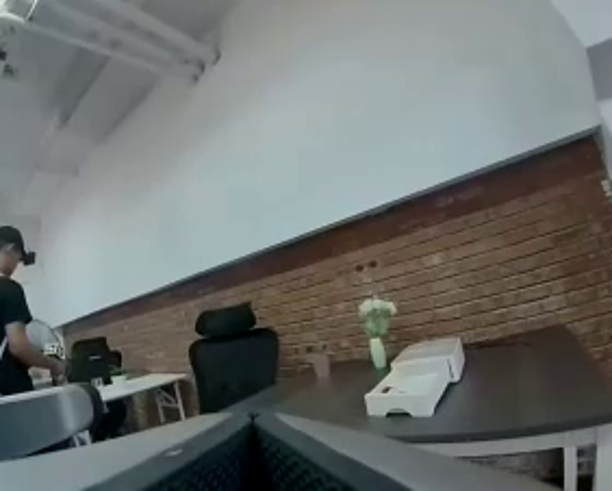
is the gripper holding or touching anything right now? nothing that i can see
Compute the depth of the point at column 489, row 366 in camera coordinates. Approx. 1.01 m
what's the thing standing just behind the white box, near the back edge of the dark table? it's a pale green vase with light-coloured flowers in it.
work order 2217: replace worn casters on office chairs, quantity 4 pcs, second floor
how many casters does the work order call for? it calls for 4 pcs.
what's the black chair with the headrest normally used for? sitting at a desk
